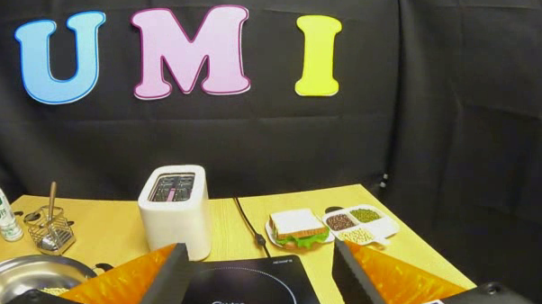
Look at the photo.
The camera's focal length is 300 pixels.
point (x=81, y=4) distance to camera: 64.1cm.
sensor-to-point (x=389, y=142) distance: 111.9cm.
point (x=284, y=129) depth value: 97.3cm.
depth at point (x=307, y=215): 66.1cm.
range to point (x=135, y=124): 83.6cm.
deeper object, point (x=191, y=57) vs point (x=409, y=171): Point (x=409, y=171).
